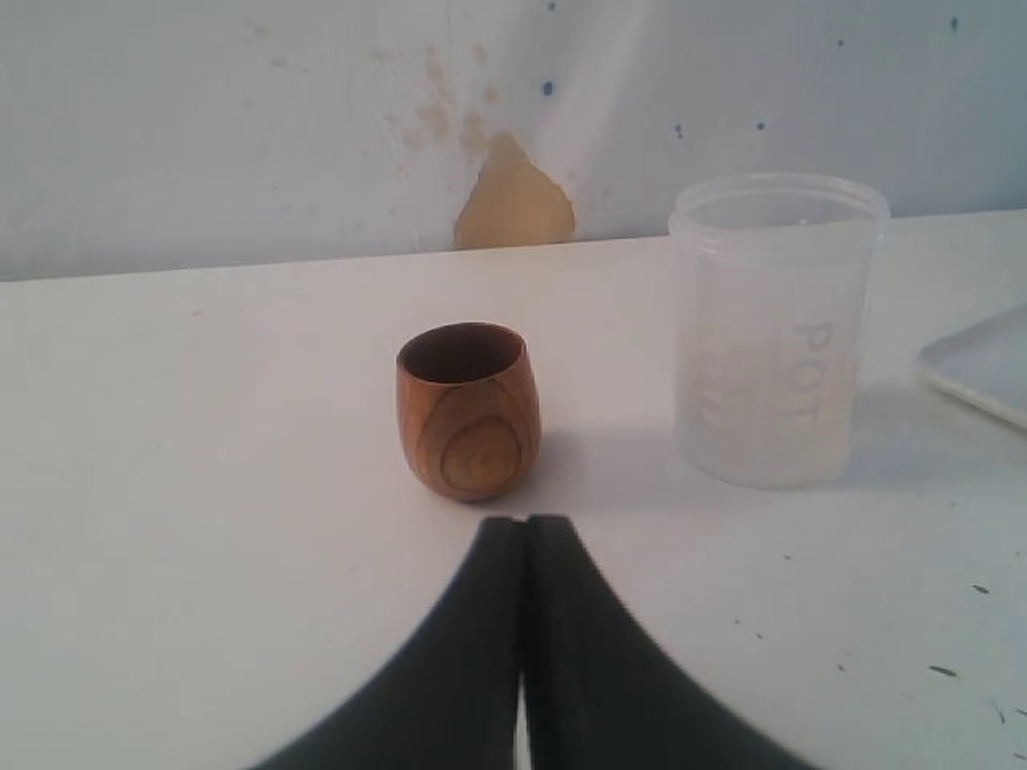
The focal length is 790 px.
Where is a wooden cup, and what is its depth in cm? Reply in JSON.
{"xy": [467, 409], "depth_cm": 37.2}
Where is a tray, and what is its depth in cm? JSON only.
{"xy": [982, 366], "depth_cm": 47.3}
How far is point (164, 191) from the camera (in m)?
0.706
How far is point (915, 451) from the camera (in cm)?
42.1
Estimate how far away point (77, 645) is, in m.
0.345
